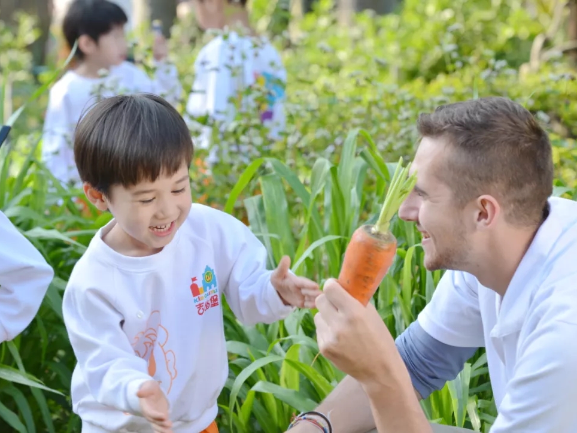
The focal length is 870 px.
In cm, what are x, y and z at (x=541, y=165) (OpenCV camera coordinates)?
(60, -12, 207)

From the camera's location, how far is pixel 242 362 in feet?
9.43

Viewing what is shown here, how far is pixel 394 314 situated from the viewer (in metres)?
2.83

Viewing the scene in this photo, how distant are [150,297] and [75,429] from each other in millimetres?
1174

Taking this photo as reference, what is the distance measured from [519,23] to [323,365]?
7149mm

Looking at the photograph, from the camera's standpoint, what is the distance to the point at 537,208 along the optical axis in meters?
2.06

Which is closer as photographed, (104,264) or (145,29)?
(104,264)

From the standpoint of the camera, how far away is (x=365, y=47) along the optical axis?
8342 mm

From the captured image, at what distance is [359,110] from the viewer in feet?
13.5

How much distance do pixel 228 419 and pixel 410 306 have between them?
2.28 ft

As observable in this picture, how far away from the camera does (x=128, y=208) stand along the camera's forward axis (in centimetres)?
207

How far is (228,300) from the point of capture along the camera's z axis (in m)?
2.35

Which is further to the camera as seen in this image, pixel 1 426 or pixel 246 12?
pixel 246 12

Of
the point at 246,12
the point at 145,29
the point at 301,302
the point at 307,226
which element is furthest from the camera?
the point at 145,29

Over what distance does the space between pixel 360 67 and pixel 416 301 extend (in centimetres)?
435

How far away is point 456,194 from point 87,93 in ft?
10.8

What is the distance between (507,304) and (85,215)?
2145 millimetres

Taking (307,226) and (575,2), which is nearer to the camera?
(307,226)

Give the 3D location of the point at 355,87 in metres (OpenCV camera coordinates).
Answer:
(0.41, -0.79, 5.32)

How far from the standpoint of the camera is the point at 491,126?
2.06 m

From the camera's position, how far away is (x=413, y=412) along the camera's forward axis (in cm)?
192

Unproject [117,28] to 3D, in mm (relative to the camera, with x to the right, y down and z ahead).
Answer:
(-1029, -1131, 5222)

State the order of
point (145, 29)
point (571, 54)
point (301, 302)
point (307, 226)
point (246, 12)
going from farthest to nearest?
point (145, 29), point (571, 54), point (246, 12), point (307, 226), point (301, 302)
